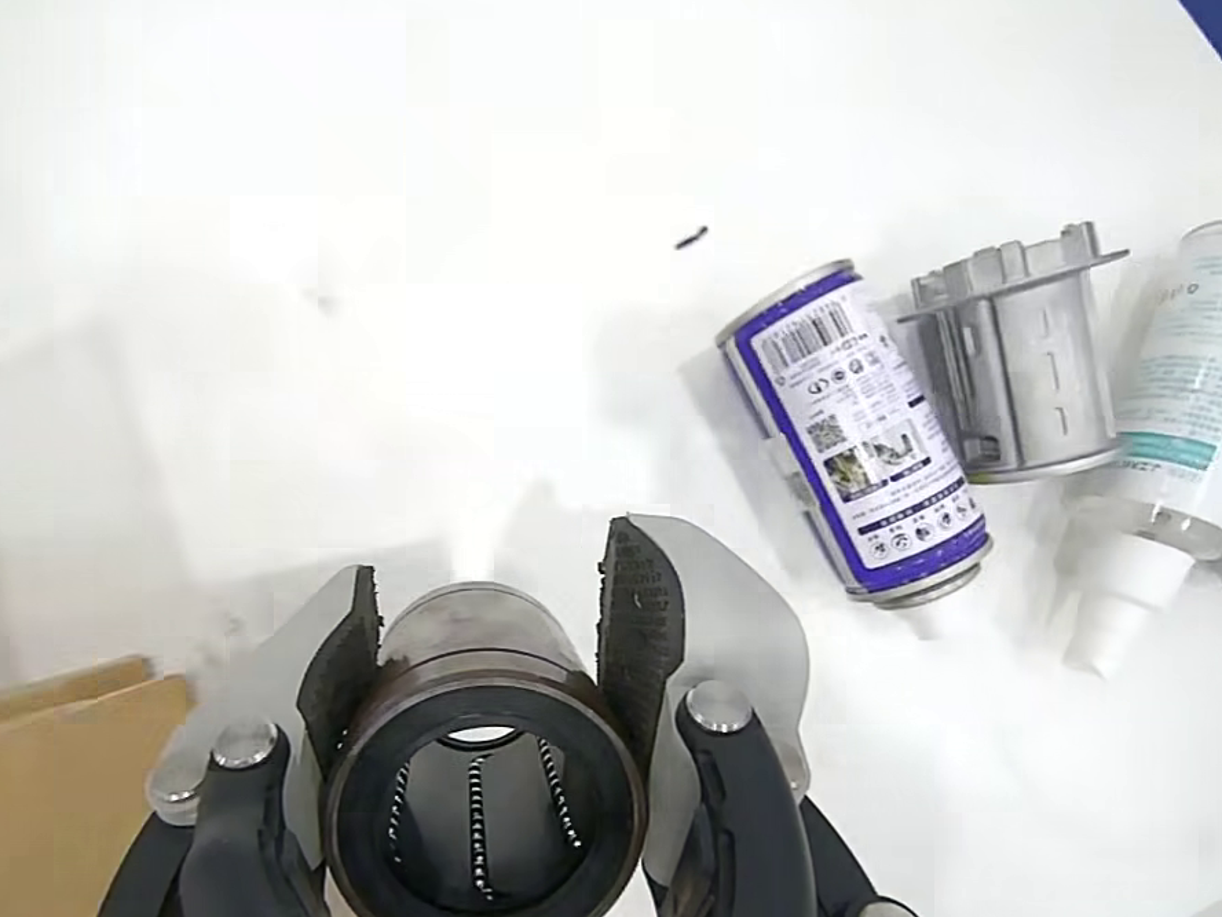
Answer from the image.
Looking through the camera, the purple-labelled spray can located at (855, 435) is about 179 millimetres away.
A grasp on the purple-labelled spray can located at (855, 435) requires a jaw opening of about 45 millimetres.
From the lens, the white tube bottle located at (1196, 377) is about 172 millimetres away.
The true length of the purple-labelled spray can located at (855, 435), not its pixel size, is 97 millimetres.
